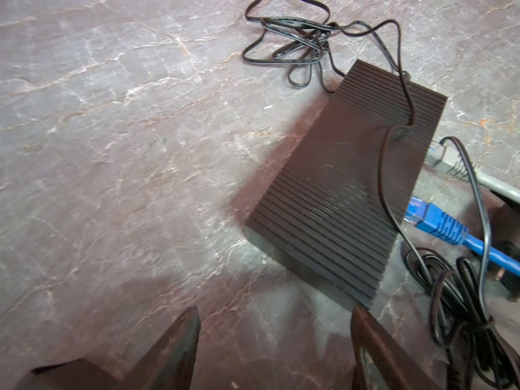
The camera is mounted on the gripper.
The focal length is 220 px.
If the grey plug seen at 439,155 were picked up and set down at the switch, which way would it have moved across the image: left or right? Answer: Left
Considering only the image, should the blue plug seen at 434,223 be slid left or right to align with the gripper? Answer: Left
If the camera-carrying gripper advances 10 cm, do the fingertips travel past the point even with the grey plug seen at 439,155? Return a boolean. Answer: True
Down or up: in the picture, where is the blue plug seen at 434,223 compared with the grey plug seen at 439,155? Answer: Down
